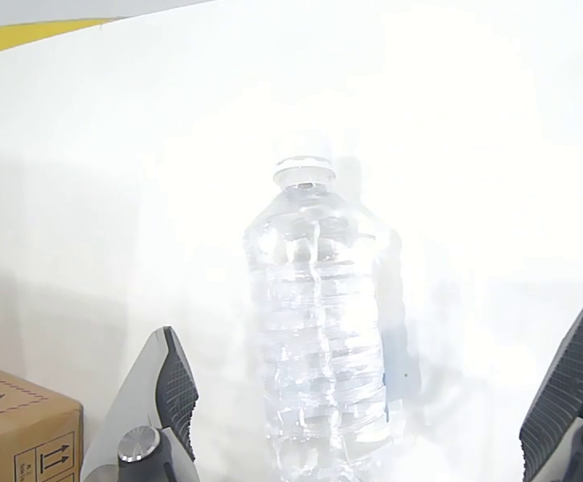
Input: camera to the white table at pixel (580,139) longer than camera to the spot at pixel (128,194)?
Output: No.
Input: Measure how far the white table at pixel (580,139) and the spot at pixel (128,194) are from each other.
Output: ~28.9 cm.
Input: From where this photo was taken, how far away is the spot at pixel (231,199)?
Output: ~26.5 cm.
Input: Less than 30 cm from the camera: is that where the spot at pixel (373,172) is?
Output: Yes.
